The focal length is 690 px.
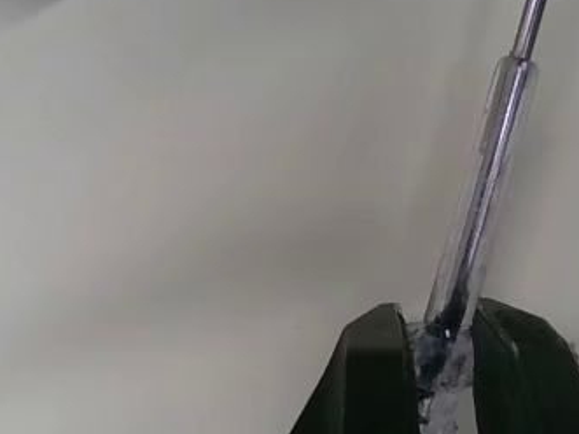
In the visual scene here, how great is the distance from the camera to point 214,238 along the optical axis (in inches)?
4.73

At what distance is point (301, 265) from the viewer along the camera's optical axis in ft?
0.379

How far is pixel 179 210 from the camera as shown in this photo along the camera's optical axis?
121 millimetres

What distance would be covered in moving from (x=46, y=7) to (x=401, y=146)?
65 millimetres

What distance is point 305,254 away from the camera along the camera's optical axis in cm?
11.6

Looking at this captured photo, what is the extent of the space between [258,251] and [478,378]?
1.83 inches

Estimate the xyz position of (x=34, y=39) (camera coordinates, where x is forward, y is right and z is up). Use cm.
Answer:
(12.4, -4.3, 3.0)

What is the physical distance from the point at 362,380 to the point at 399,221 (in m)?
0.043

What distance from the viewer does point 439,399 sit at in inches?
3.73

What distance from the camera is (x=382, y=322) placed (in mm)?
88

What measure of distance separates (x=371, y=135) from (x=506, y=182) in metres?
0.024

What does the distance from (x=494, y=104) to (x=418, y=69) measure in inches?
0.56

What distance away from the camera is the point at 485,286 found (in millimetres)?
104

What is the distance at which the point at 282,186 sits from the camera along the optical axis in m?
0.117

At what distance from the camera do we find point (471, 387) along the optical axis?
0.096 meters

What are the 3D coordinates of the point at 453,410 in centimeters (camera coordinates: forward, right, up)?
(9.5, 2.4, -2.8)

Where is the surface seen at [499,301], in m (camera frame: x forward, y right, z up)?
(0.094, 0.030, -0.012)
